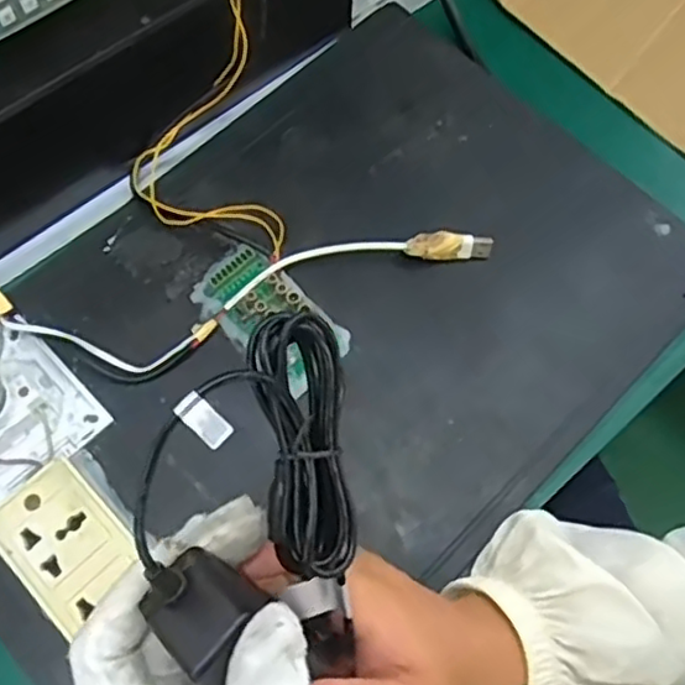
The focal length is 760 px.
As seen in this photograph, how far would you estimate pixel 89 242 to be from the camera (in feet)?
1.500

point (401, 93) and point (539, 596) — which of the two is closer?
point (539, 596)

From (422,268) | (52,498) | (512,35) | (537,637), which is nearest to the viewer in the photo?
(537,637)

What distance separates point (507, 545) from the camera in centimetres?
37.3

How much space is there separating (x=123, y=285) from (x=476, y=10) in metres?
0.318

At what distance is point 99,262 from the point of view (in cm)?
45.2

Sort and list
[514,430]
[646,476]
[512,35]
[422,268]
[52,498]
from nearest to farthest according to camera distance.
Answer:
[52,498] → [514,430] → [422,268] → [512,35] → [646,476]

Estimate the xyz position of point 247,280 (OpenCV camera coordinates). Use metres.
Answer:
(-0.056, -0.037, 0.445)

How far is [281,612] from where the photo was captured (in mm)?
227

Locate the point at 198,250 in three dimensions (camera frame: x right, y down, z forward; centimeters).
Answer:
(-8.8, -5.6, 45.9)

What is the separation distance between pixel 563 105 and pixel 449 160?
0.101 metres

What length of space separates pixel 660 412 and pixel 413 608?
1.130 metres

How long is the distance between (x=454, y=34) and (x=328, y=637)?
41.4 cm

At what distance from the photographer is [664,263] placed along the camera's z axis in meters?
0.460

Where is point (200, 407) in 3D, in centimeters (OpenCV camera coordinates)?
(-4.2, 1.9, 22.5)

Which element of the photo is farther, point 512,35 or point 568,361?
point 512,35

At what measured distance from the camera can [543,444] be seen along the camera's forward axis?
0.416 meters

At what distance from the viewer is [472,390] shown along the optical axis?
0.433 metres

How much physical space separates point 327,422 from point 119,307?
231 millimetres

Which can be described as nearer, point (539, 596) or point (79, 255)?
point (539, 596)

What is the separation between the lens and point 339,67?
491mm

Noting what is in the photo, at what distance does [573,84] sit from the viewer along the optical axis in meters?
0.528

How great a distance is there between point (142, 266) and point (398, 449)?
0.187 metres
